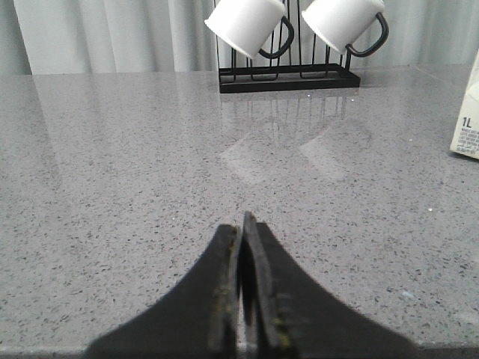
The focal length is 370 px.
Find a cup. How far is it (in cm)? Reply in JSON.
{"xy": [338, 22], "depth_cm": 52.2}
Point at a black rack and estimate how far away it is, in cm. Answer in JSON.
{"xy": [338, 71], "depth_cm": 66.9}
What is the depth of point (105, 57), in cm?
74.0
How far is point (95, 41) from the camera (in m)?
0.731
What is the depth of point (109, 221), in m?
0.270
